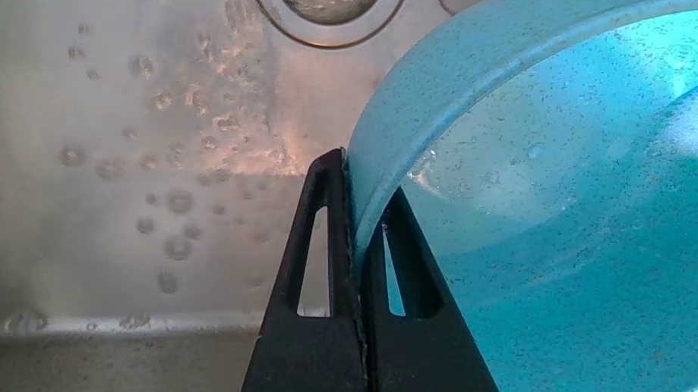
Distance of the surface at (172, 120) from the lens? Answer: 32.4 cm
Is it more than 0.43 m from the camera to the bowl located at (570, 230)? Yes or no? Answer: no
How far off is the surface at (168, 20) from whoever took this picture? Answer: 30.7 cm
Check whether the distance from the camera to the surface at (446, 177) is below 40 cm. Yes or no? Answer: yes
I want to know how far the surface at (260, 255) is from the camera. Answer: 37.1 cm
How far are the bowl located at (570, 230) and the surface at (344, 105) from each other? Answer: 20.5 cm
